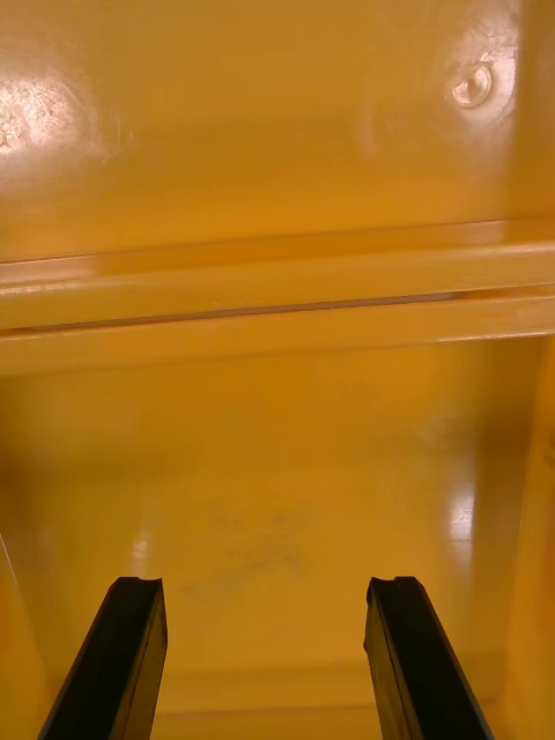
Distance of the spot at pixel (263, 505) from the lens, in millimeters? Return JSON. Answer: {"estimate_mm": 257}
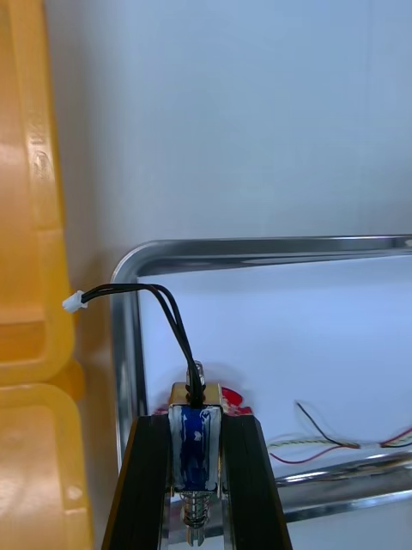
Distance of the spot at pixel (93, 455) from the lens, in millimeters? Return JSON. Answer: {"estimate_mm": 288}
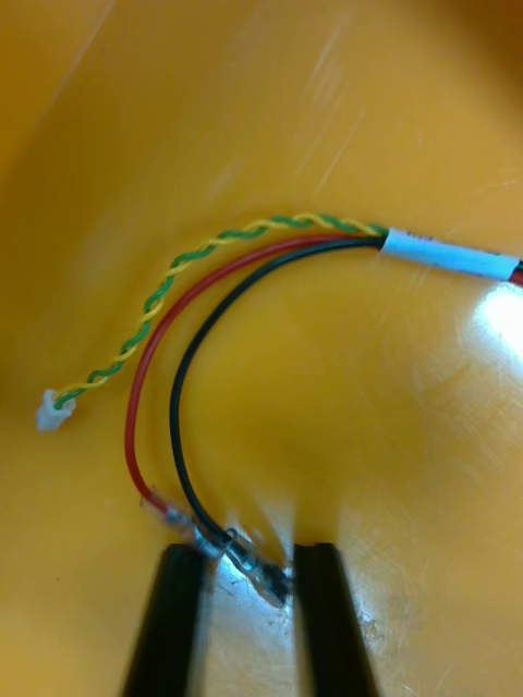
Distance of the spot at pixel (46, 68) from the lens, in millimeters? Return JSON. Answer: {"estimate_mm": 73}
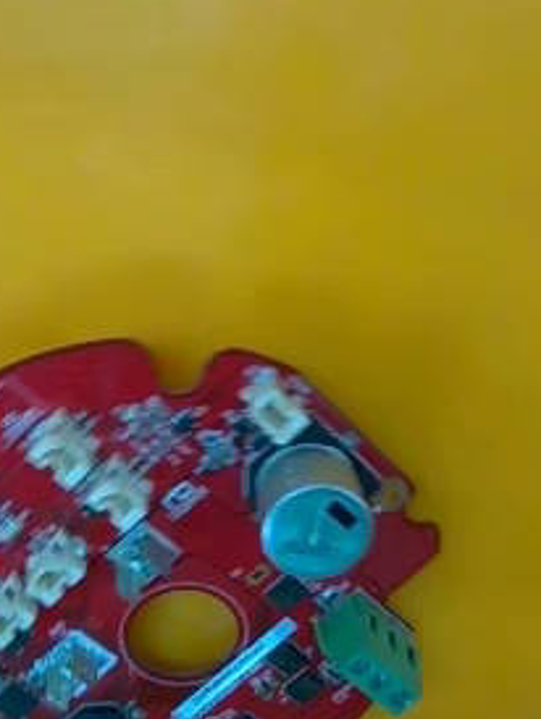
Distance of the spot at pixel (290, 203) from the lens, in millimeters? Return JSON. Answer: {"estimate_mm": 159}
